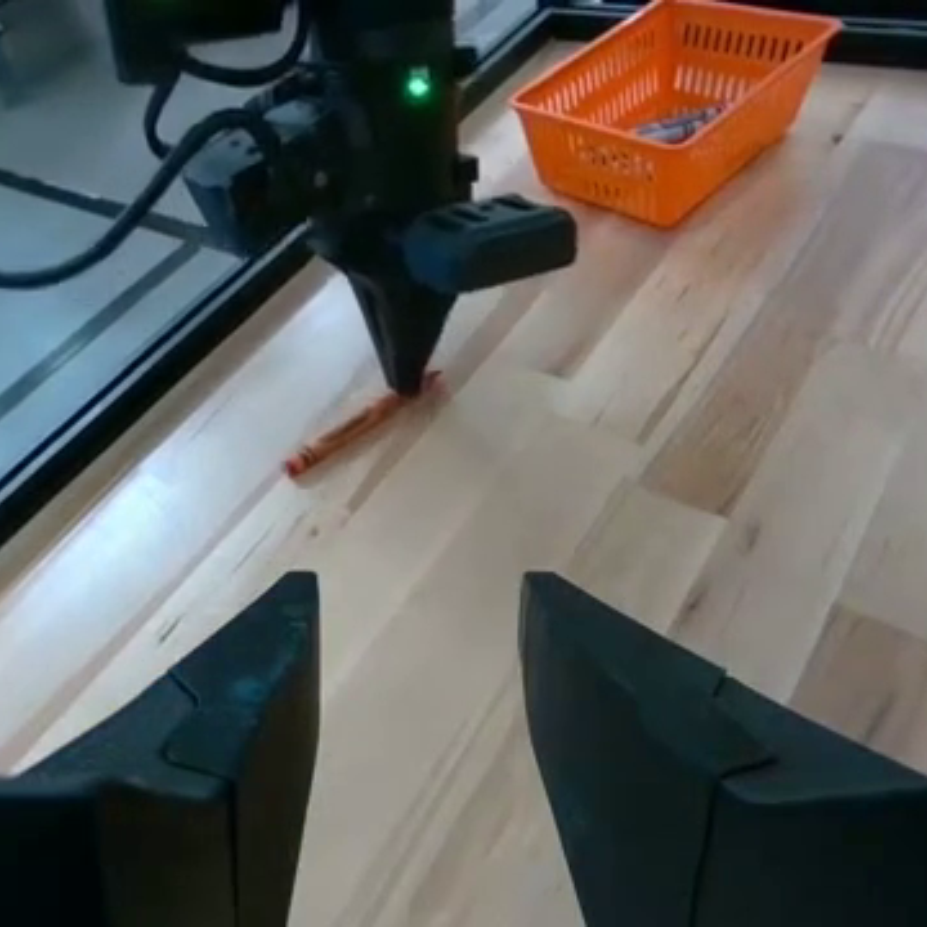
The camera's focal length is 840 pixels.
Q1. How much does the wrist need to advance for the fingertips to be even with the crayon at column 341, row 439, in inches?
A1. About 11.0 in.

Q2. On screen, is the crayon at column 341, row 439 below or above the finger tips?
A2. Above.

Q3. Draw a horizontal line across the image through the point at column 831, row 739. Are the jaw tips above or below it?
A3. Above.

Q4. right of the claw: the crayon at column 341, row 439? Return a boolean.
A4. False

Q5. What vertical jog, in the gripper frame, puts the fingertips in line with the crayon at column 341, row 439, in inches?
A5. 2.6 in down.

